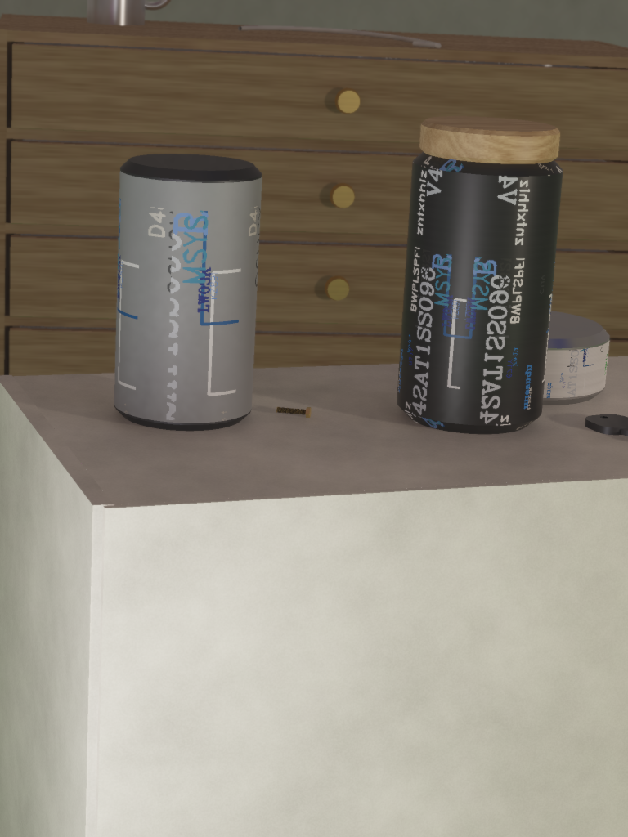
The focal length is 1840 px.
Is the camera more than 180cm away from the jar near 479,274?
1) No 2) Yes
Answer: 1
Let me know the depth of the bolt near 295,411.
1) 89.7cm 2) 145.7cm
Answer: 1
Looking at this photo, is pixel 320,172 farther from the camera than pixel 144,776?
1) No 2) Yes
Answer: 2
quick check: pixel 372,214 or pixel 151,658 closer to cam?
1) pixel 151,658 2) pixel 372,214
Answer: 1
